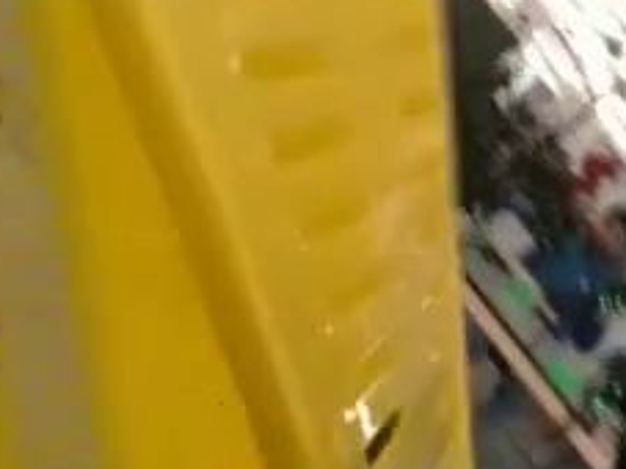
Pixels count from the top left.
How far is the surface at (12,45) from me, looking through this camera? Use inches. No need to be exact. Digits only.
6
How far is the surface at (84,260) from me, looking through this camera? Use inches. No need to be exact. Digits only.
6
How far is the surface at (321,448) from me, looking through this camera? Use inches. No need to be exact. Digits only.
3
How far is the surface at (572,34) from me, looking through this camera? Use inches. No need to be exact. Digits only.
156
